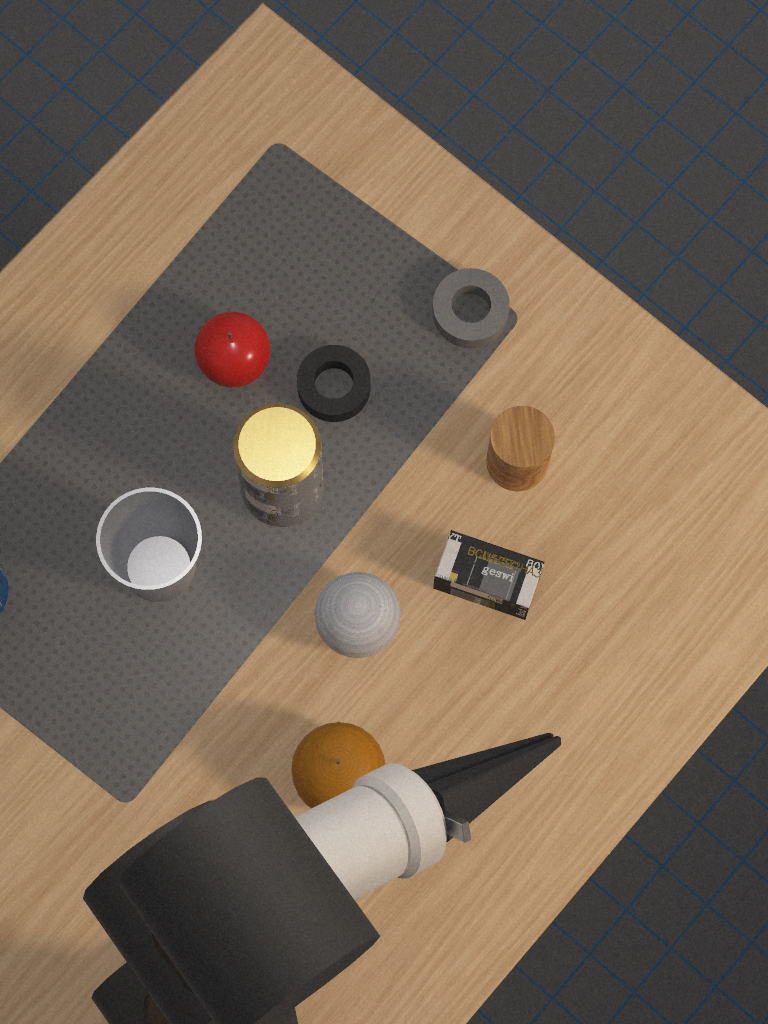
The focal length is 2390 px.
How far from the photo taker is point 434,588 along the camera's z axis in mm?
1885

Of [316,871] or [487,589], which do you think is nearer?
[316,871]

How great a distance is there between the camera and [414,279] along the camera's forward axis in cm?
195.6

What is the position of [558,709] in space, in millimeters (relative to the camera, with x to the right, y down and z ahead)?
(136, 154, 1863)

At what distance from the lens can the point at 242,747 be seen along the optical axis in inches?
72.98

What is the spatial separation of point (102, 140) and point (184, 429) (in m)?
0.819

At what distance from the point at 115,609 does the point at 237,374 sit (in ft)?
0.685

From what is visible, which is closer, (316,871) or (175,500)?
(316,871)

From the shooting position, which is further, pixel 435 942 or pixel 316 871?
pixel 435 942

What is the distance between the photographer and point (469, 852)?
1.833 meters

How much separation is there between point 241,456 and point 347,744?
0.754ft

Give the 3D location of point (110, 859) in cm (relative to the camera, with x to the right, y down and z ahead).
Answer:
(-20.9, 26.6, 183.0)

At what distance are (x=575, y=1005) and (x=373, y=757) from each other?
2.337 ft

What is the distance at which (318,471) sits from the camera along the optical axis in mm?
1816

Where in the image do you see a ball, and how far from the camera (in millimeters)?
(357,614), 1814 millimeters

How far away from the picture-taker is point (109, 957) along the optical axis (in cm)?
181.1

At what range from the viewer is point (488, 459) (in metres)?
1.891

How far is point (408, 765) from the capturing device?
185.1 cm
